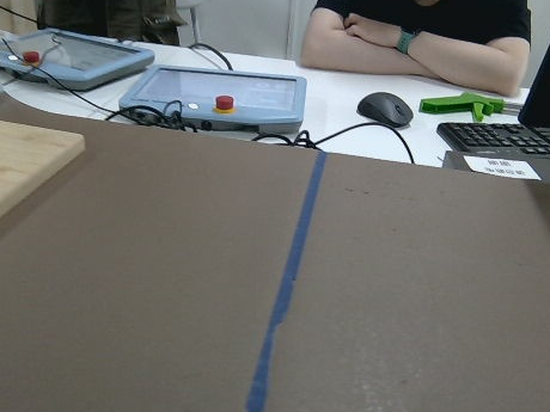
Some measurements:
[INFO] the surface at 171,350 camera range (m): 0.328
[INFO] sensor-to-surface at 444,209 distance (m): 0.488
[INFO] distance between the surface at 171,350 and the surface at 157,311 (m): 0.035
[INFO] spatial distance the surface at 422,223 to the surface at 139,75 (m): 0.618
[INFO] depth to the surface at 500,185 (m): 0.533
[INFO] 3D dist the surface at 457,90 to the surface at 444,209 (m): 0.563
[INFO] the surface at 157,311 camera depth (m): 0.354
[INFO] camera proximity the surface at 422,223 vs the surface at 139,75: surface at 422,223
